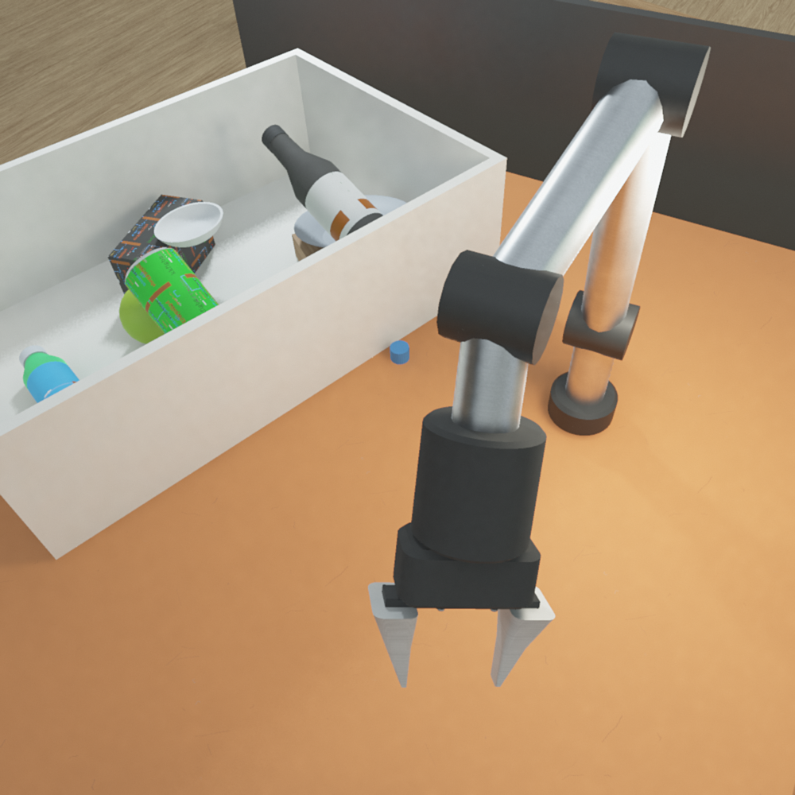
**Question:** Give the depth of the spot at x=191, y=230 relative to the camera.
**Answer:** roughly 34.6 inches

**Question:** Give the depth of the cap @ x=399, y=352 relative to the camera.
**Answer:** roughly 32.0 inches

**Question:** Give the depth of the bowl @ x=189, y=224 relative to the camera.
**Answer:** roughly 35.0 inches

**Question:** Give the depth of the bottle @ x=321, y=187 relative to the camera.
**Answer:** roughly 31.7 inches

